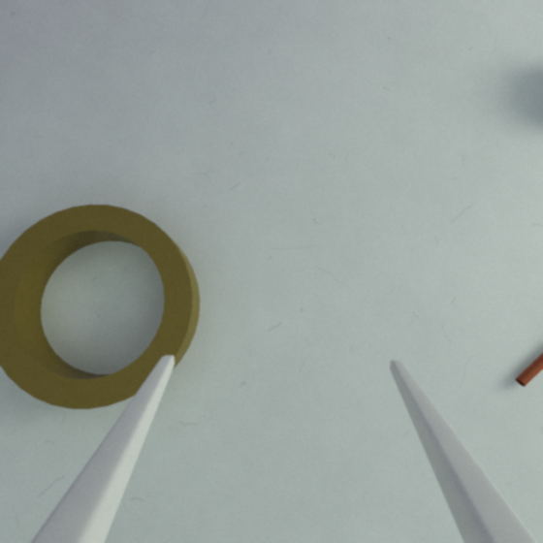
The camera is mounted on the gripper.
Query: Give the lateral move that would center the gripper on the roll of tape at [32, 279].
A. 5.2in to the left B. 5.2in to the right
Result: A
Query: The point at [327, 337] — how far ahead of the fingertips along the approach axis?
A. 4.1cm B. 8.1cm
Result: B
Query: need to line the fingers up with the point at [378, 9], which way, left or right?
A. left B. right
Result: B
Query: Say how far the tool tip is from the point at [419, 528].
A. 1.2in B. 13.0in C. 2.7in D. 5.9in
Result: D
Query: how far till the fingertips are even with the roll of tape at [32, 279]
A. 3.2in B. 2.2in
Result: A
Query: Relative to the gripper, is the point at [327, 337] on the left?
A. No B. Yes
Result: A
